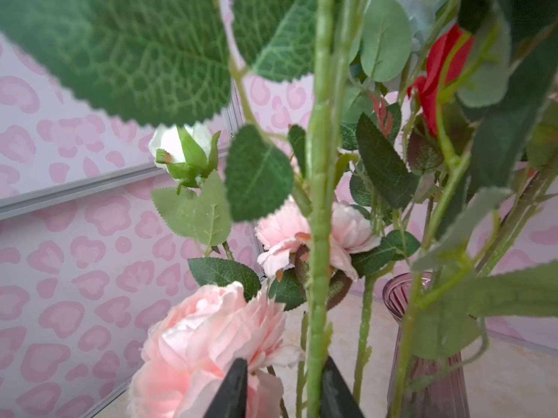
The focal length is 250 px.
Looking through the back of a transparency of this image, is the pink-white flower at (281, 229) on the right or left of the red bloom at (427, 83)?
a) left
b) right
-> b
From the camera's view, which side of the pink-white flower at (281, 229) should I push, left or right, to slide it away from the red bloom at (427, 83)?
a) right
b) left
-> a
